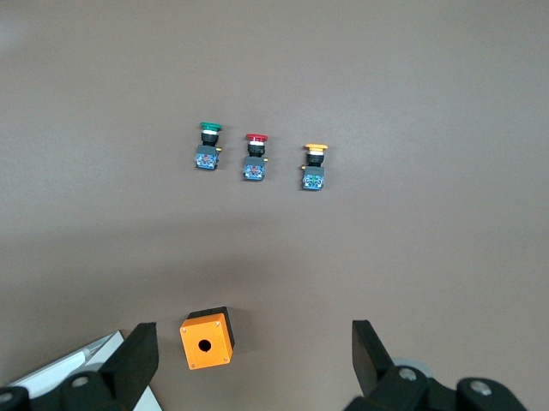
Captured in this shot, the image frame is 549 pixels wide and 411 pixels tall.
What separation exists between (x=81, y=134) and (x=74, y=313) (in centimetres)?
34.0

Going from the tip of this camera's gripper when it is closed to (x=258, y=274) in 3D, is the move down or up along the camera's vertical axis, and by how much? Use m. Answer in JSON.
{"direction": "down", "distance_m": 0.065}

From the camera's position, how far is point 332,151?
588mm

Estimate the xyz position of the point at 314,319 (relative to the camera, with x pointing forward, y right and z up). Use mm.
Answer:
(622, 71, -212)

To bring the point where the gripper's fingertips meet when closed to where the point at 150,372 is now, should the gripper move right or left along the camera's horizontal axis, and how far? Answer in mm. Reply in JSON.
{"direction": "left", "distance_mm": 44}

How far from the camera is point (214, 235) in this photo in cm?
60.8

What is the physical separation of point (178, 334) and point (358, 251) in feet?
1.228

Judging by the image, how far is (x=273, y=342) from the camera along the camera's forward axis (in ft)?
2.061

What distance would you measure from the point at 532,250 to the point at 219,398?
650mm

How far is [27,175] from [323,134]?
0.544 meters

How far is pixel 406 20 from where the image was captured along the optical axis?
0.558 meters

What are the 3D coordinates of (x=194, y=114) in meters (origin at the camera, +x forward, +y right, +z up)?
(0.585, -0.145, 0.164)

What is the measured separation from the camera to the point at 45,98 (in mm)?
587

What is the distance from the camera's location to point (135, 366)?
0.413ft

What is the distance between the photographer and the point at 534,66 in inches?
22.12

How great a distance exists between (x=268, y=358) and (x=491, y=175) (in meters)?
0.530

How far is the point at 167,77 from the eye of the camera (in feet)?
1.898

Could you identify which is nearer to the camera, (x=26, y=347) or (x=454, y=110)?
(x=454, y=110)

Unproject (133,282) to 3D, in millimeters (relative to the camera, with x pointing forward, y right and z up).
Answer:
(621, -269, -142)

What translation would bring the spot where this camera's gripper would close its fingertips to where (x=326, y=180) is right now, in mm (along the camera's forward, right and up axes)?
(430, 100, 107)

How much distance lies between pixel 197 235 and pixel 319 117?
30.4 centimetres

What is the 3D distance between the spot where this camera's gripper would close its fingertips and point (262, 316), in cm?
48.2

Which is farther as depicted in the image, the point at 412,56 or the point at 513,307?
the point at 513,307

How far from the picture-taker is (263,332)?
0.626 meters
